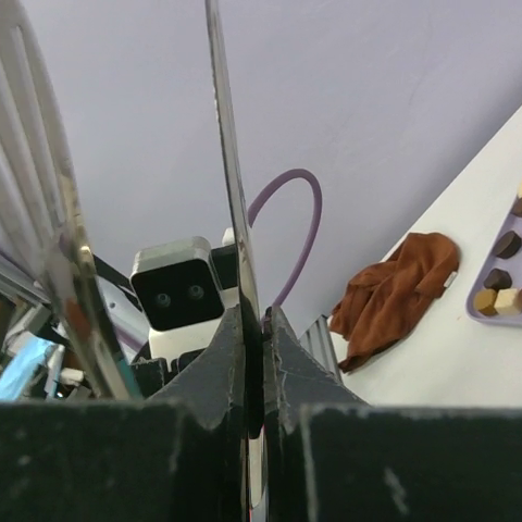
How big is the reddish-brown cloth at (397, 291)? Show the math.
Physical span ≈ 22.0 cm
Edges: (341, 334), (456, 247)
Span in the image = √((456 − 341)² + (334 − 247)²) = 144 px
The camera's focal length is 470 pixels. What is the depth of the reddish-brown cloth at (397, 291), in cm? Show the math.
Depth = focal length × physical span / span in the image = 470 × 22.0 / 144 = 71.8 cm
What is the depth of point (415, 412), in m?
0.03
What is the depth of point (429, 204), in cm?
86.2
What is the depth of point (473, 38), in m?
0.75
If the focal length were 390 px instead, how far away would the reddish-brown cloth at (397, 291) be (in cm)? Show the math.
Depth = focal length × physical span / span in the image = 390 × 22.0 / 144 = 59.6 cm
